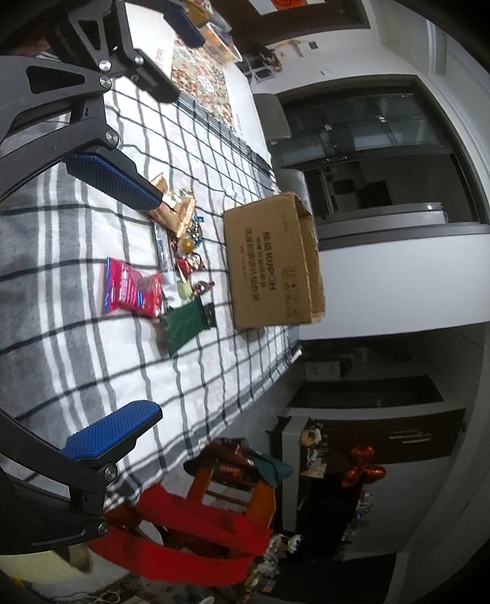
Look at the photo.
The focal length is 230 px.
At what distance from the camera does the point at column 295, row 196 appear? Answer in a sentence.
In this image, the depth of the point at column 295, row 196 is roughly 0.384 metres.
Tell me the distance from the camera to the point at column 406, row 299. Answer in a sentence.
Along the camera's viewing axis, the point at column 406, row 299 is 1.175 metres out.
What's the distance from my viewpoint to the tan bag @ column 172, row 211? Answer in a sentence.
The tan bag @ column 172, row 211 has a depth from the camera of 0.276 metres.
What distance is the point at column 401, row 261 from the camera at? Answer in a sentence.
Relative to the camera, the point at column 401, row 261 sits at a depth of 1.178 metres.
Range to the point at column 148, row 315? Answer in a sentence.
Measured from the camera, the point at column 148, row 315 is 0.269 metres away.
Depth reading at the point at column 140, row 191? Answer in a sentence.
By my estimate, the point at column 140, row 191 is 0.085 metres from the camera.
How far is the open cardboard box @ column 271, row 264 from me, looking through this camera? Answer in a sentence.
The range from the camera to the open cardboard box @ column 271, row 264 is 0.390 metres.
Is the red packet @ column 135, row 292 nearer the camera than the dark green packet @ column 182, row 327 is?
yes
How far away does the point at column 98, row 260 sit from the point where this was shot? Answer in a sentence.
By my estimate, the point at column 98, row 260 is 0.216 metres from the camera.
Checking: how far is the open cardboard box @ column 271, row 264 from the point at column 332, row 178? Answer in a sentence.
The real-world distance between the open cardboard box @ column 271, row 264 and the point at column 332, row 178 is approximately 4.000 metres.
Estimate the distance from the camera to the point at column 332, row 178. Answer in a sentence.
The distance between the lens and the point at column 332, row 178 is 3.313 metres.
